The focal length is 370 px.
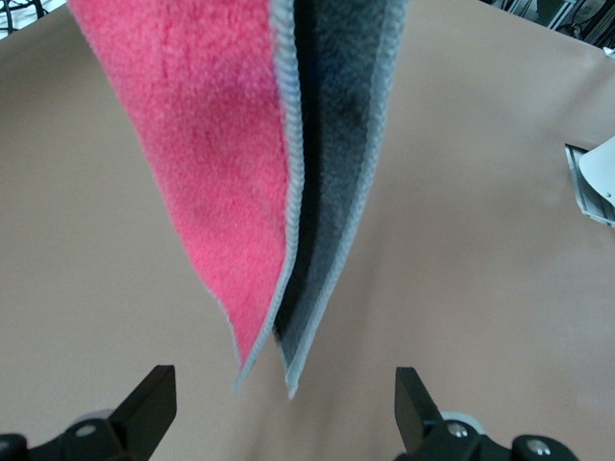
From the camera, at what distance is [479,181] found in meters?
0.614

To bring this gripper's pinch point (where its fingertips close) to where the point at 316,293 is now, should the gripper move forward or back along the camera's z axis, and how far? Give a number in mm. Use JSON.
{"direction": "back", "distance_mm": 28}

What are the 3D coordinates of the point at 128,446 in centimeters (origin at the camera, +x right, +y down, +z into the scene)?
(-5.6, 6.5, 11.3)

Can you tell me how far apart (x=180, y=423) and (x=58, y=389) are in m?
0.106

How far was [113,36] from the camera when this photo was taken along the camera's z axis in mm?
121

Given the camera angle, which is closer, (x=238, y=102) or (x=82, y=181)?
(x=238, y=102)

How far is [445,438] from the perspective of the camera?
0.331 feet

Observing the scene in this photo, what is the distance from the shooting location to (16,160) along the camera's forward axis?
1.414ft

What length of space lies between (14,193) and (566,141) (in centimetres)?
93.3

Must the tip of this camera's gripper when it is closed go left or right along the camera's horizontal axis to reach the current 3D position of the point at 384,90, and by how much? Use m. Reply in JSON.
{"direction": "right", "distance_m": 0.030}

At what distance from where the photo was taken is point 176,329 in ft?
1.193

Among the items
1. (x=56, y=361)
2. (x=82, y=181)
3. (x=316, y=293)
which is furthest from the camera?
(x=82, y=181)

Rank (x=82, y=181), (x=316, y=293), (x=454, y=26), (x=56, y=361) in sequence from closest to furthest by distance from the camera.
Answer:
(x=316, y=293) < (x=56, y=361) < (x=82, y=181) < (x=454, y=26)

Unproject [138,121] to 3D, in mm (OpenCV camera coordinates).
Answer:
(-65, -43, 140)

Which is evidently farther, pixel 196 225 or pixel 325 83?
pixel 196 225

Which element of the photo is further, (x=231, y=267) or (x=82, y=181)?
(x=82, y=181)

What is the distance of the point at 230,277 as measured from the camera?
0.179 meters

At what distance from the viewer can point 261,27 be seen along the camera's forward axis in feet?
0.309

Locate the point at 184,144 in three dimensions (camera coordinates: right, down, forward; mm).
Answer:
(-47, -34, 138)

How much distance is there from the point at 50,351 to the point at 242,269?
0.271 meters

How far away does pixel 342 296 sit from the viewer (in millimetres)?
429

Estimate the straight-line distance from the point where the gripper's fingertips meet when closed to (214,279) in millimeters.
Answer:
61

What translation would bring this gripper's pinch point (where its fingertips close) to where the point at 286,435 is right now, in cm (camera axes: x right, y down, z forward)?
(-1.1, 11.8, 16.8)

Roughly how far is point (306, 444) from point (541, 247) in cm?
44.9

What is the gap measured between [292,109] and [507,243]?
1.745ft

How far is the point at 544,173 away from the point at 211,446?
687mm

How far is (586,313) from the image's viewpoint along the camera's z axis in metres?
0.501
